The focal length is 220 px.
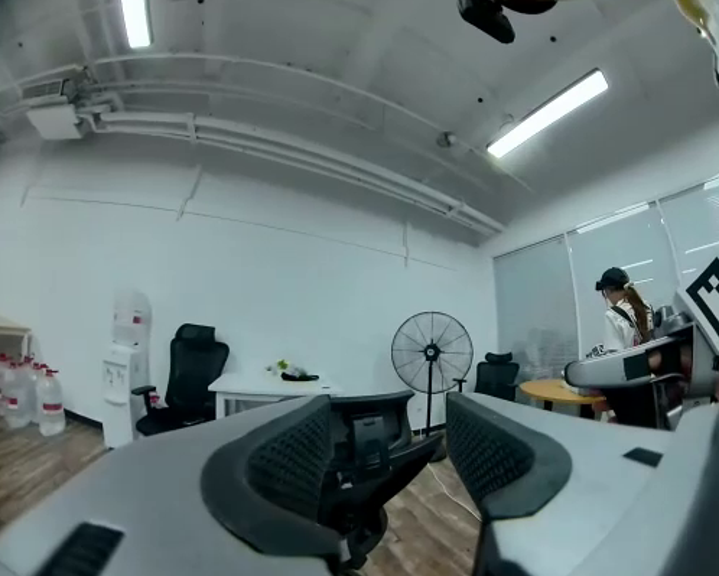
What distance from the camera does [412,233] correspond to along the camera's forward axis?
3189mm

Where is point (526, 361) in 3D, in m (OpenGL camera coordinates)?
(2.346, -1.073, -2.549)

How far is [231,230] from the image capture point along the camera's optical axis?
7.408 feet

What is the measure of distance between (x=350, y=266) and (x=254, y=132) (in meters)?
1.78

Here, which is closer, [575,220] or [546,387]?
[546,387]

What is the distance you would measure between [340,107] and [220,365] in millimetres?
3398

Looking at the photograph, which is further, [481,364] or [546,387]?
[481,364]

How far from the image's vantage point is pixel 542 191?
262.3 cm

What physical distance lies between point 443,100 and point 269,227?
285.4 centimetres

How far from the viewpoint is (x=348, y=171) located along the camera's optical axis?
2.38 meters

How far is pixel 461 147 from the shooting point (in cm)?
291.3

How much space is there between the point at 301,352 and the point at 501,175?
14.337 feet

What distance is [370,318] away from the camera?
2625 millimetres

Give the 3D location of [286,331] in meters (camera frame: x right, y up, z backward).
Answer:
(-0.754, -0.442, -2.250)

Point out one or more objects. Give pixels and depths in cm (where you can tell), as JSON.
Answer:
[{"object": "glazed wall", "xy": [539, 298], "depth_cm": 253.0}, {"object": "white ceiling", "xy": [360, 39]}, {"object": "lit strip light", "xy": [545, 116], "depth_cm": 139.0}]

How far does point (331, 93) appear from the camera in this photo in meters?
2.39

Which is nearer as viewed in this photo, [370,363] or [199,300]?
[199,300]

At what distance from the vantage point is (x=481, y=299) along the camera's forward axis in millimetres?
3399
